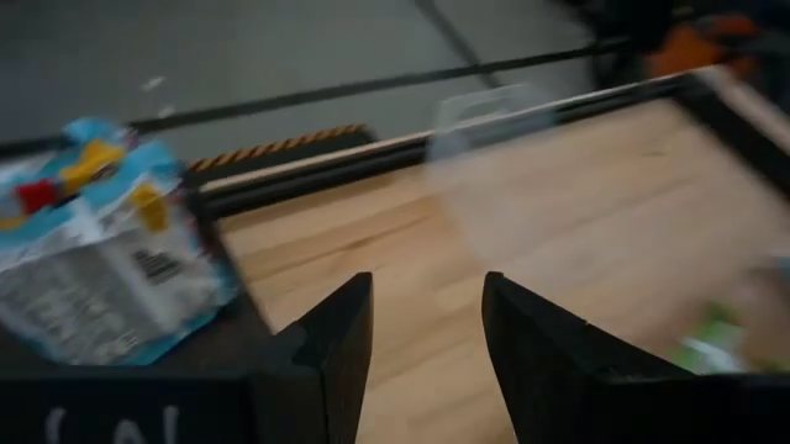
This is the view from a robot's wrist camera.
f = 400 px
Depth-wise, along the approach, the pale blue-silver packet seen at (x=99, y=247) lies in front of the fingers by 0.094 metres.
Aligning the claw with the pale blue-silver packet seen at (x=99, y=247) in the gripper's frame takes 0.167 metres to the left and 0.025 metres down.
